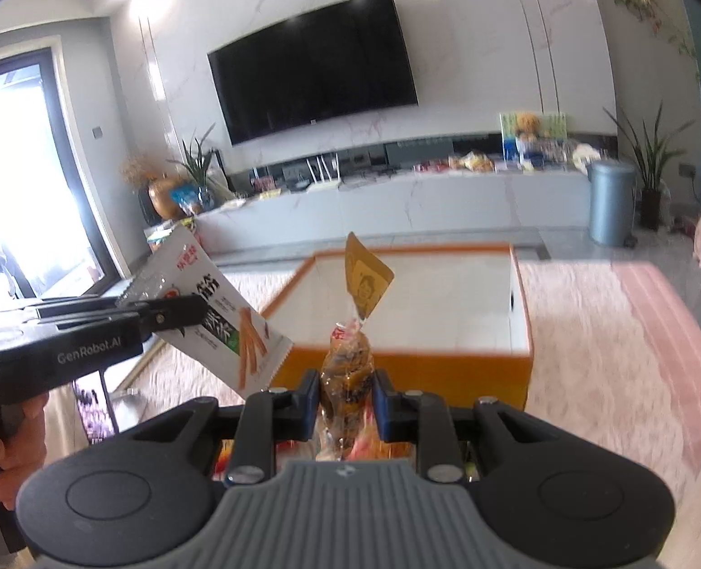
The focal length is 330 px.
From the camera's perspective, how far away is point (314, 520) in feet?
0.15

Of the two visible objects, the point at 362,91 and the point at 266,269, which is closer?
the point at 362,91

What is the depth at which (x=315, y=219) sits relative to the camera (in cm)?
198.6

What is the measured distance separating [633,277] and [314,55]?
1829mm

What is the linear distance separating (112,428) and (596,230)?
190.2 cm

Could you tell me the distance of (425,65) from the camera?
5.067 feet

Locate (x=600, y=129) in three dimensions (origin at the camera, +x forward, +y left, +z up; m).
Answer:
(1.387, -1.424, 0.906)

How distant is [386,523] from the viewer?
0.05 metres

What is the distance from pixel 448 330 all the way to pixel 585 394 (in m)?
0.22

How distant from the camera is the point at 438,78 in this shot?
5.130 feet

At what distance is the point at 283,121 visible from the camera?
185.3 centimetres

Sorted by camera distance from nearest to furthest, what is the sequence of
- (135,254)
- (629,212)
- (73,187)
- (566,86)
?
(629,212) < (566,86) < (73,187) < (135,254)

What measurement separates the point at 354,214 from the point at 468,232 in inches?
25.30

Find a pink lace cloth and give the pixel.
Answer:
[601, 354]

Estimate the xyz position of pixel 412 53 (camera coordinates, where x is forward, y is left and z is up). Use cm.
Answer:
(151.9, -33.7, 127.5)

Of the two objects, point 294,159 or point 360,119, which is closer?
point 360,119

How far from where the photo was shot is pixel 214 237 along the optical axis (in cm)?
227.1

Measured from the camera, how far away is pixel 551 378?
1.149ft

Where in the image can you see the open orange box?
[442, 372]
